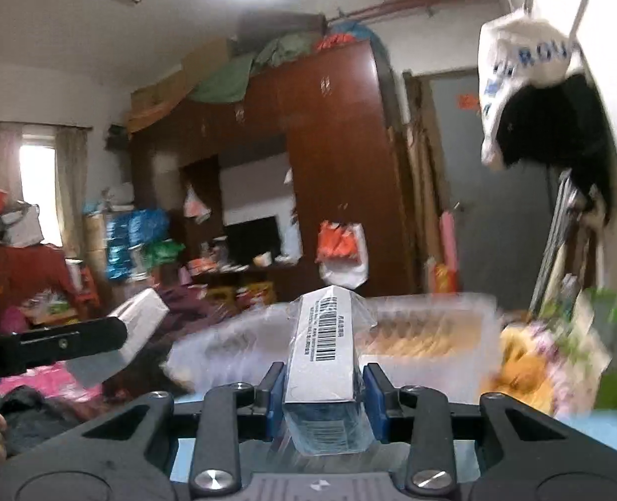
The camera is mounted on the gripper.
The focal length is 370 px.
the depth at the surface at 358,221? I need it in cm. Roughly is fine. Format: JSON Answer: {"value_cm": 260}
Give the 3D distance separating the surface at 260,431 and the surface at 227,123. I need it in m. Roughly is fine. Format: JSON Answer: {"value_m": 3.23}
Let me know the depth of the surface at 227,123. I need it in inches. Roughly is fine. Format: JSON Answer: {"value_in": 119}
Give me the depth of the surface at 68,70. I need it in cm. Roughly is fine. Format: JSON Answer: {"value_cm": 320}
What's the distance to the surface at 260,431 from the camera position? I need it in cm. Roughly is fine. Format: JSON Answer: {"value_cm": 10}
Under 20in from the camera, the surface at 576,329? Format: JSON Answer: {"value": false}
